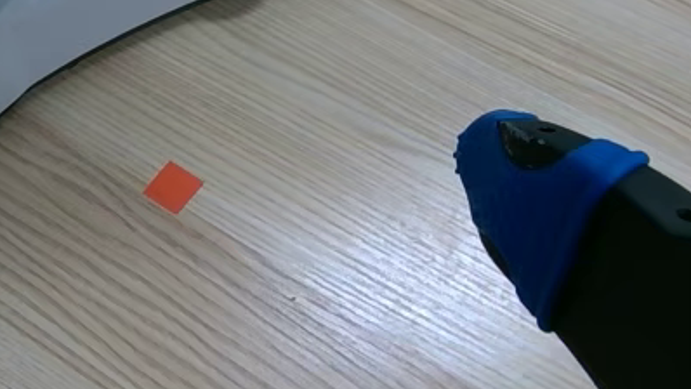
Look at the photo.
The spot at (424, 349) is 0.0in above the work surface.
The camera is 10.9in above the work surface.
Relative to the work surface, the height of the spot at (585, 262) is 7.6in.
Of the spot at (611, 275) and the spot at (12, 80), the spot at (611, 275) is higher.
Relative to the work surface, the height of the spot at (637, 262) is 8.0in.
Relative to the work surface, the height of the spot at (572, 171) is 7.9in.
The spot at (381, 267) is 0.0in above the work surface.
